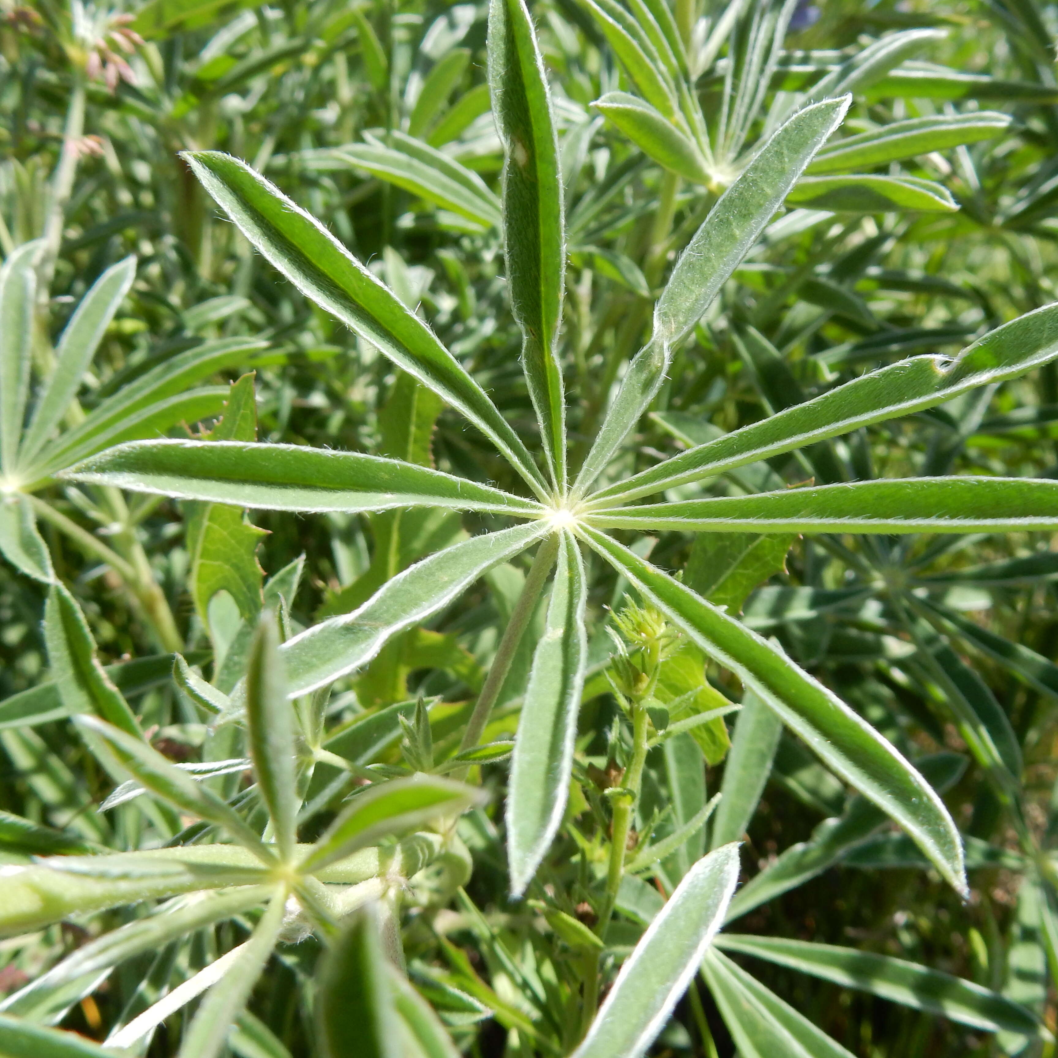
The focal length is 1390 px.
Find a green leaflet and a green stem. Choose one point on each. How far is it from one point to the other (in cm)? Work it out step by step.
Green leaflet: pixel (901, 511), depth ≈ 11.1 cm
Green stem: pixel (510, 641), depth ≈ 11.7 cm
Difference across the image ≈ 3.3 cm
Depth difference = 11.7 − 11.1 = 0.6 cm
Straight-line distance = √(difference across the image² + depth difference²) = √(3.3² + 0.6²) = 3.4 cm
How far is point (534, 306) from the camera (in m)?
0.122
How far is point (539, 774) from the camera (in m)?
0.100
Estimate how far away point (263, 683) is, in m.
0.093
